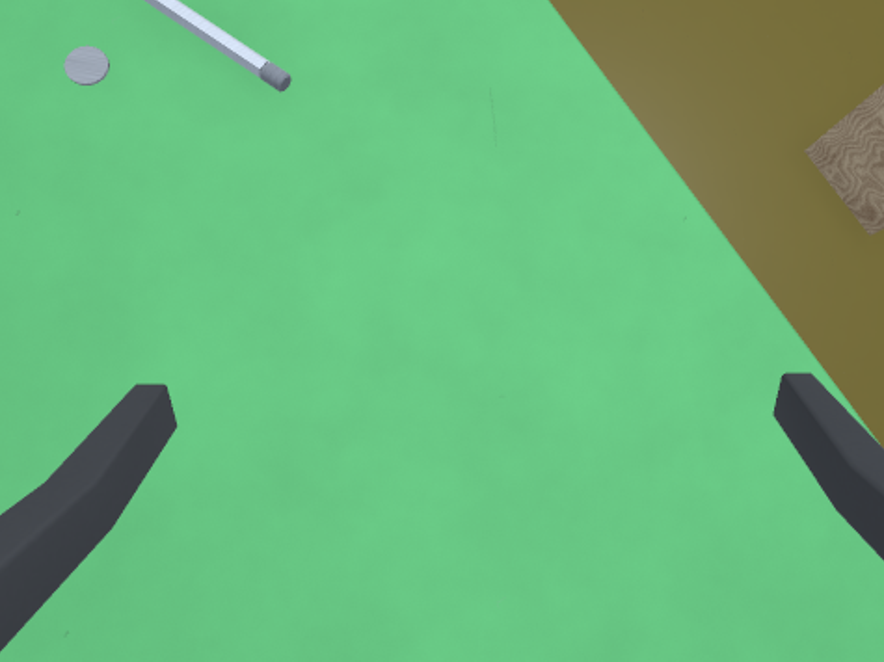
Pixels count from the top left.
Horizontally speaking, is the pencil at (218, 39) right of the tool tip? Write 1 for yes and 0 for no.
0

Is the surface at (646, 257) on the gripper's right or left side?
Right, as far as I can tell.

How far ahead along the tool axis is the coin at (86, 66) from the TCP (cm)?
27.2 cm from the fingertips.

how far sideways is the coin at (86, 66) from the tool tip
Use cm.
Best guess: 19.3 cm to the left.

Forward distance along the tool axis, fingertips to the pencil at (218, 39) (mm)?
276 mm more.

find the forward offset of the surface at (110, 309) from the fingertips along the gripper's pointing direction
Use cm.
19.7 cm.

